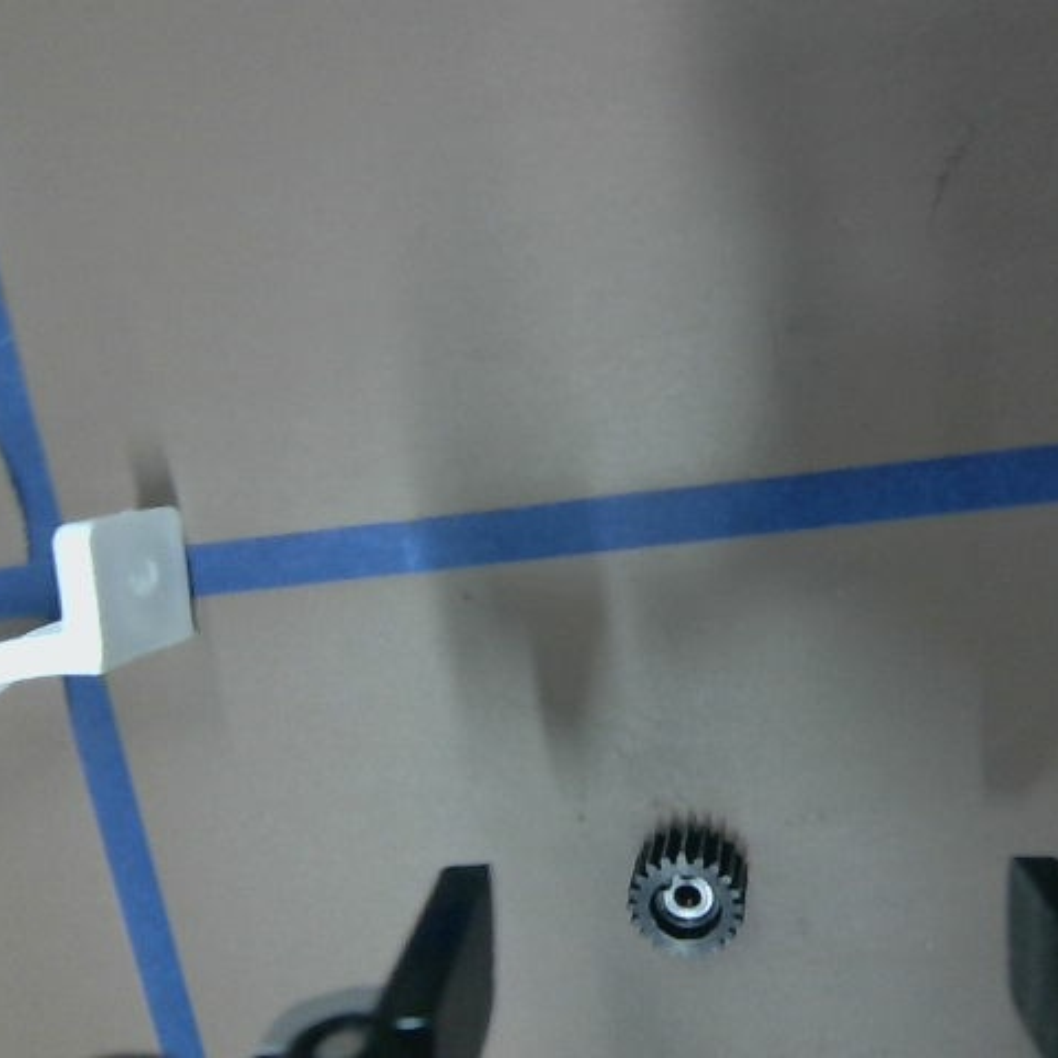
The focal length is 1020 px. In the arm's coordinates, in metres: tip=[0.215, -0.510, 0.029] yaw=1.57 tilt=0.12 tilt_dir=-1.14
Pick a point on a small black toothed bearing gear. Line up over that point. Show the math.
Small black toothed bearing gear: pixel (688, 876)
Spot straight below the gripper: (752, 814)
Gap right in the picture ≈ -0.012 m
Gap up in the picture ≈ -0.009 m
Picture right, in the arm's axes = (cos(yaw), sin(yaw)) = (cos(1.57), sin(1.57)) = (0.001, 1.000)
Picture up, in the arm's axes = (-sin(yaw), cos(yaw)) = (-1.000, 0.001)
Move = gap right × picture right + gap up × picture up = -0.012 × (0.001, 1.000) + (-0.009) × (-1.000, 0.001) = (0.009, -0.012) m
Target = tip + move = (0.215, -0.510) + (0.009, -0.012) = (0.224, -0.522) m
Distance to move = √(0.009² + (-0.012)²) = 0.015 m
Lined up before the move (within 0.02 m)? 0.015 < 0.02, so yes
